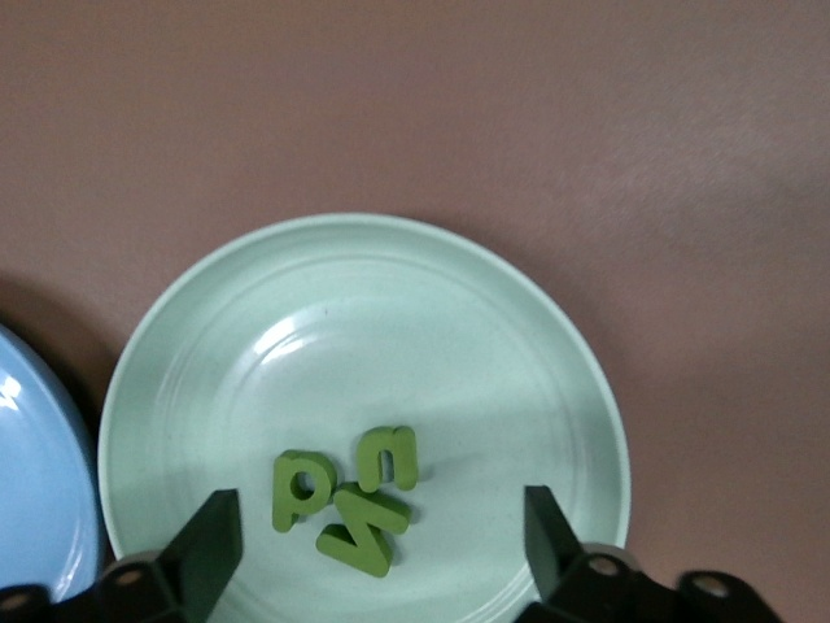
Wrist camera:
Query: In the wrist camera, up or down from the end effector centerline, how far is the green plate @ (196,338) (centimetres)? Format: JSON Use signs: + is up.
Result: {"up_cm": 4.6}
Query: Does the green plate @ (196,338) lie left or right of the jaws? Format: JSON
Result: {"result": "left"}
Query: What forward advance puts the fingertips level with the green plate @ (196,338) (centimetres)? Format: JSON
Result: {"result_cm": 3.9}
